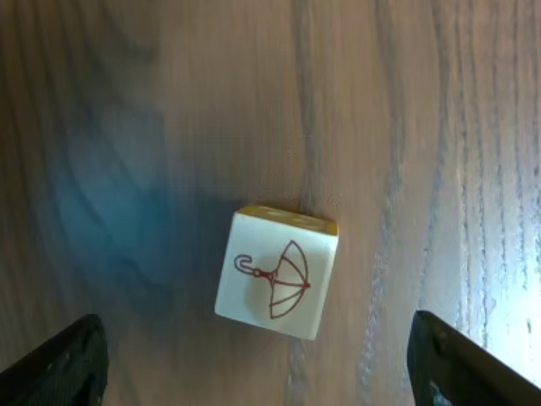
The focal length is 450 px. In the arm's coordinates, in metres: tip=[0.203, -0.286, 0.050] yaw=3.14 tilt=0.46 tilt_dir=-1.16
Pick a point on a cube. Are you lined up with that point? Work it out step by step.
Cube: at (283, 243)
Spot straight below the gripper: (270, 312)
Gap right in the picture ≈ 0.004 m
Gap up in the picture ≈ 0.019 m
Picture right, in the arm's axes = (cos(yaw), sin(yaw)) = (cos(3.14), sin(3.14)) = (-1.000, 0.002)
Picture up, in the arm's axes = (-sin(yaw), cos(yaw)) = (-0.002, -1.000)
Move = gap right × picture right + gap up × picture up = 0.004 × (-1.000, 0.002) + 0.019 × (-0.002, -1.000) = (-0.004, -0.019) m
New position = tip + move = (0.203, -0.286) + (-0.004, -0.019) = (0.199, -0.305) m
Distance to move = √((-0.004)² + (-0.019)²) = 0.019 m
Lined up (within 0.02 m)? 0.019 < 0.02, so yes
